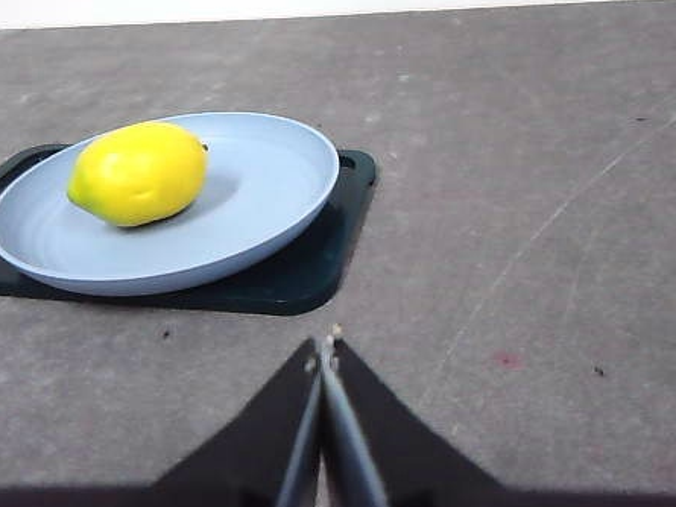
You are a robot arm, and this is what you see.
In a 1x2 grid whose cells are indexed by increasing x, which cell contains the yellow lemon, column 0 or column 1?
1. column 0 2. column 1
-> 1
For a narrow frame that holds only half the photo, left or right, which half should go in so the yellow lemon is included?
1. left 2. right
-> 1
